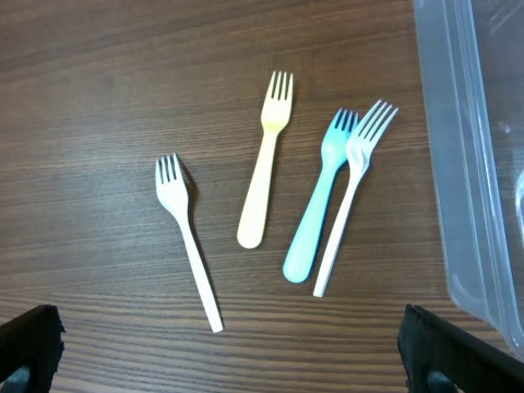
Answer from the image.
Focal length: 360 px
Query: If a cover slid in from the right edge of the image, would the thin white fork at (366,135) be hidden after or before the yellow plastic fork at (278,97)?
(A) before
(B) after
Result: A
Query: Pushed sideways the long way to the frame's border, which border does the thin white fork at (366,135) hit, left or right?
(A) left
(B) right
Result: A
